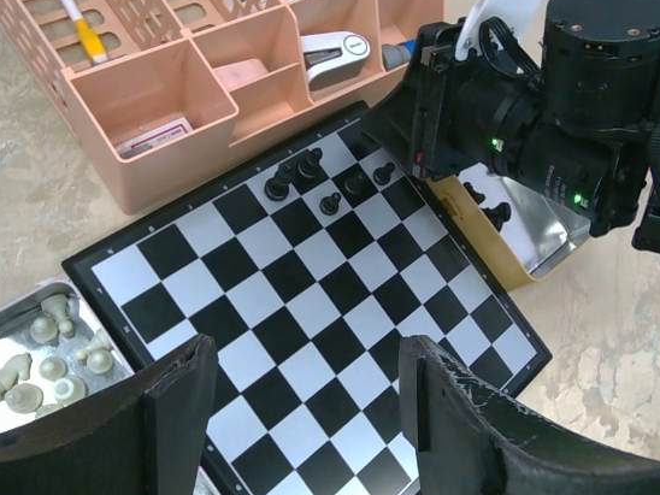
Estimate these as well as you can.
is the spot at <502, 72> further away than 19 inches from cam
Nope.
What's the depth to the spot at <485, 363>? [inches]
16.6
i need the depth for the spot at <359, 246>
[inches]
16.4
How far is the spot at <359, 246> located from the spot at <599, 139>? [inches]
8.2
